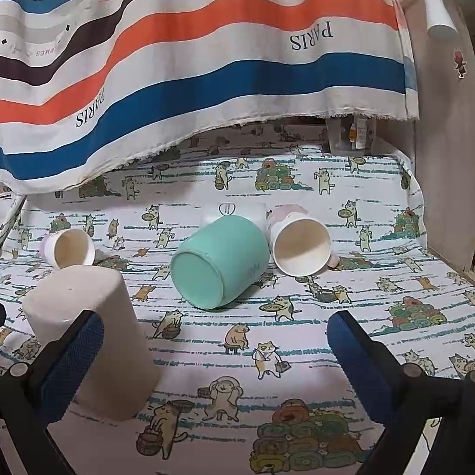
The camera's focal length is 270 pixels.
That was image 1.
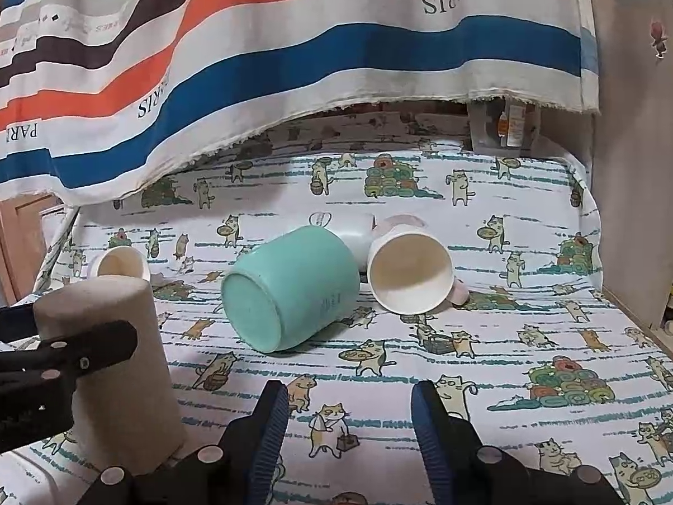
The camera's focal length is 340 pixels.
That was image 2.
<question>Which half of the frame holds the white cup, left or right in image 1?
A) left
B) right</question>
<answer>A</answer>
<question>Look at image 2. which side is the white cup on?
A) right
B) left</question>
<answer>B</answer>
